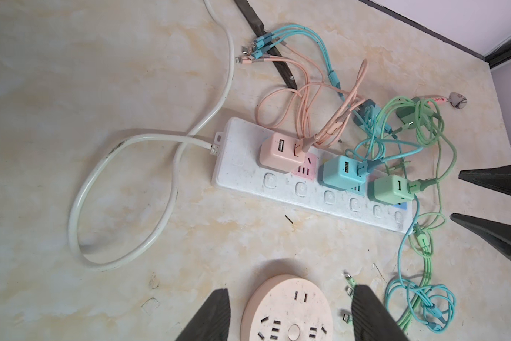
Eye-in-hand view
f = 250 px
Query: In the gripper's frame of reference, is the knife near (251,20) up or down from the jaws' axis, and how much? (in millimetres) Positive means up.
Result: 96
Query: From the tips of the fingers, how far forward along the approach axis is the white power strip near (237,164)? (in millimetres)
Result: 183
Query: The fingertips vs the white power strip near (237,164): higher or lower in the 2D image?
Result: lower
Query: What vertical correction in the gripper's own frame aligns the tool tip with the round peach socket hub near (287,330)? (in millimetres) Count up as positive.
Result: -177
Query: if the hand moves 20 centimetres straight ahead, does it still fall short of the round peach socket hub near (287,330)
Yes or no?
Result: no
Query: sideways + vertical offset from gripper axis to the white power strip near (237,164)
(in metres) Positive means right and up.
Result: -0.06, -0.04
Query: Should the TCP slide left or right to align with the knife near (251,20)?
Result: left
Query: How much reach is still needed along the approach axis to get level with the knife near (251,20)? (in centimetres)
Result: 35
